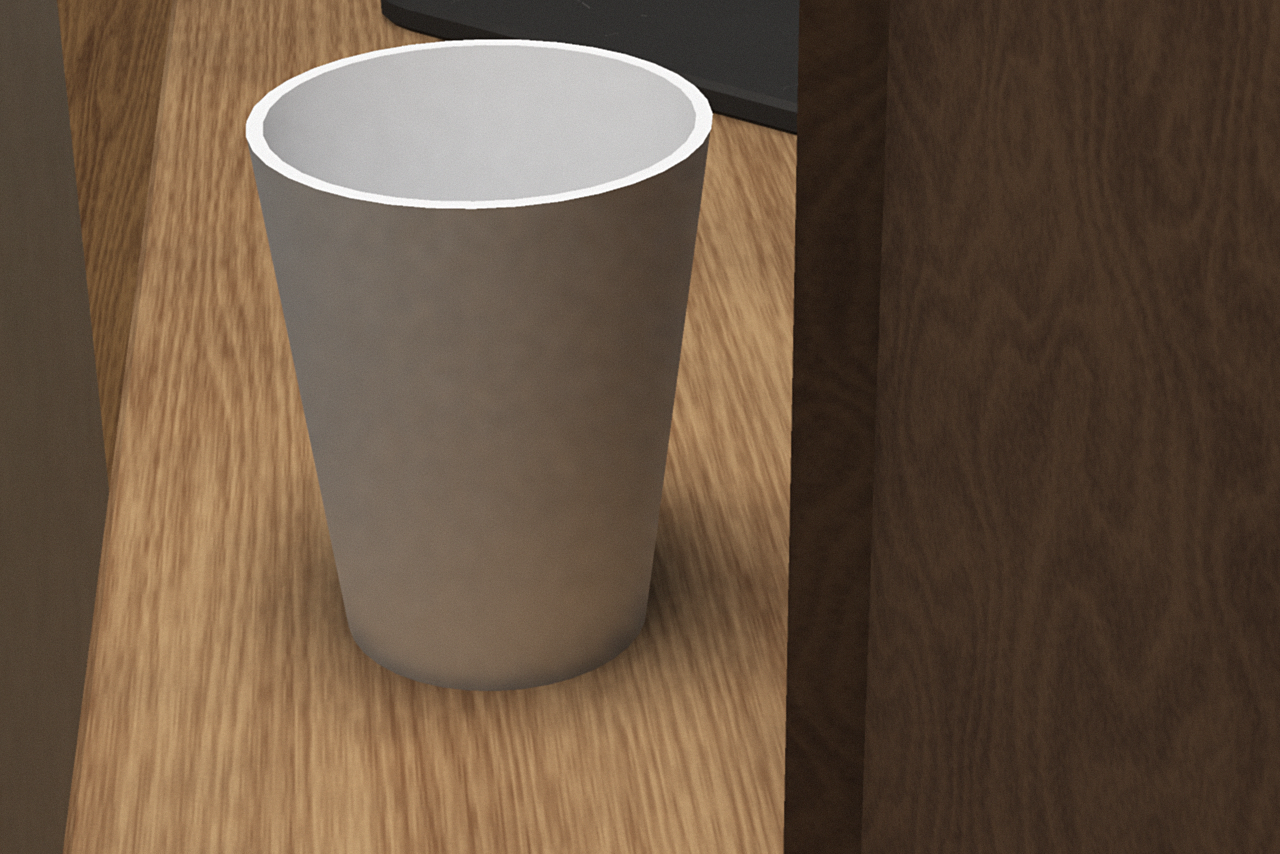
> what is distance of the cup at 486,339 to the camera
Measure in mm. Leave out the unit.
514
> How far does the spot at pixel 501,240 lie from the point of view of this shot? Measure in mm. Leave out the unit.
503
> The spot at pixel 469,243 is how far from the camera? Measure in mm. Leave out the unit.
502
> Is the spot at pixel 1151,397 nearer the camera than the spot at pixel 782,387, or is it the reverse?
spot at pixel 1151,397
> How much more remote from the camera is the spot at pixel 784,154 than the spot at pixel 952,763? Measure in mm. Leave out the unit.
474
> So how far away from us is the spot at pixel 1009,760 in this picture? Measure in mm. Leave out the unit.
316
